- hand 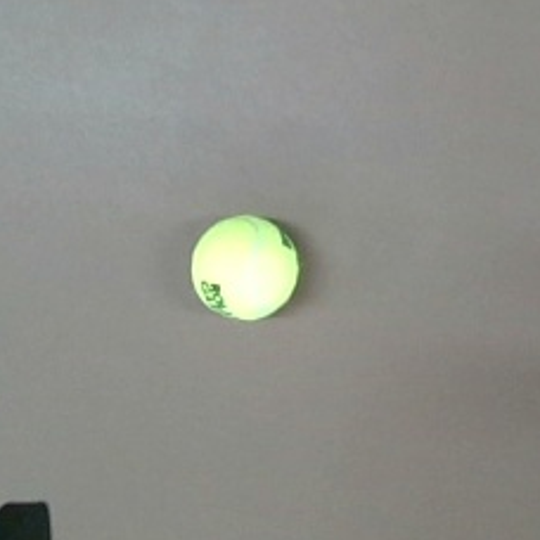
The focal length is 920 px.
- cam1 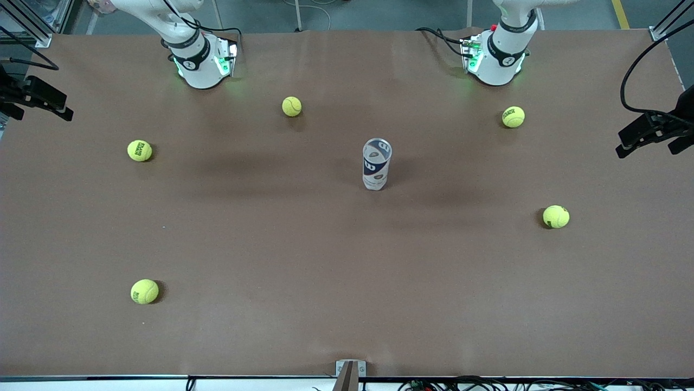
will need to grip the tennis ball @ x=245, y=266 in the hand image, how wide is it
0.071m.
